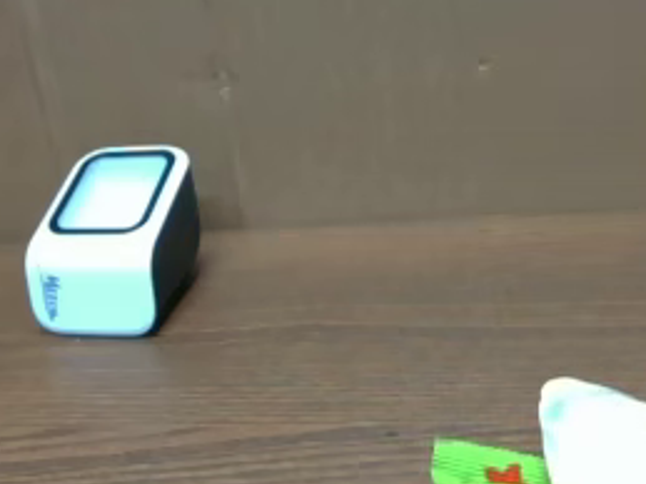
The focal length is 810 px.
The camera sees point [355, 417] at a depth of 0.42 metres.
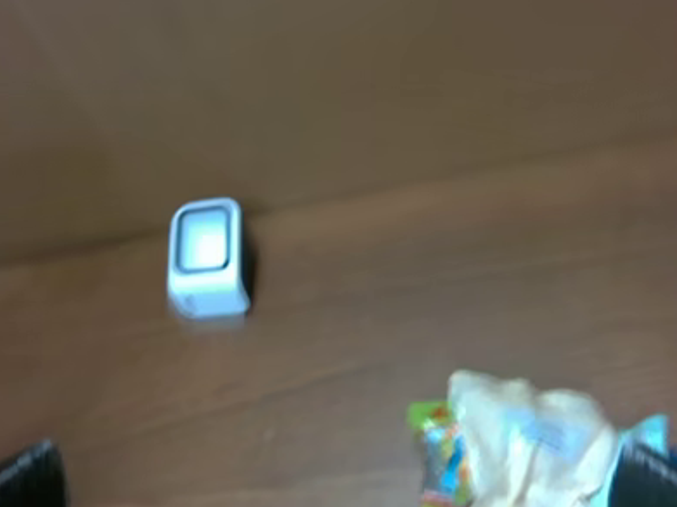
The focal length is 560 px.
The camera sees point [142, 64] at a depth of 0.61 metres.
